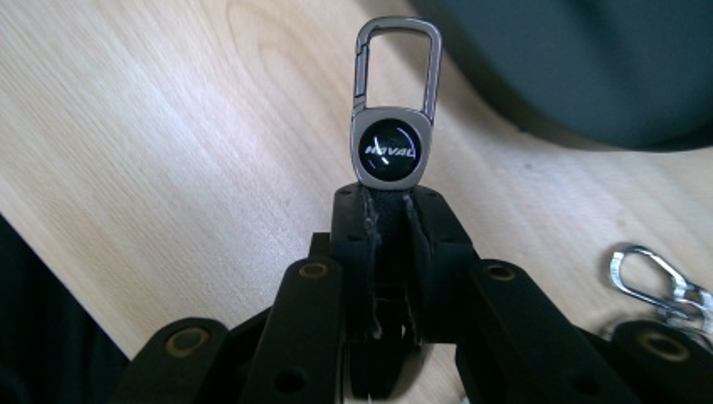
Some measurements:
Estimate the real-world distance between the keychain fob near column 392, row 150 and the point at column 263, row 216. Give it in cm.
9.5 cm.

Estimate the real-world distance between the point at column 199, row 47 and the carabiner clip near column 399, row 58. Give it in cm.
8.4 cm.

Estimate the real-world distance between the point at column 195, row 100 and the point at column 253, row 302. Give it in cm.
9.1 cm.

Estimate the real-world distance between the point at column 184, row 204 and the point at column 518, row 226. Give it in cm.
14.6 cm.

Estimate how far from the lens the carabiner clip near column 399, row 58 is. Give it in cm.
15.1 cm.

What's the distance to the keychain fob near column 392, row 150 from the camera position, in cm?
8.0 cm.

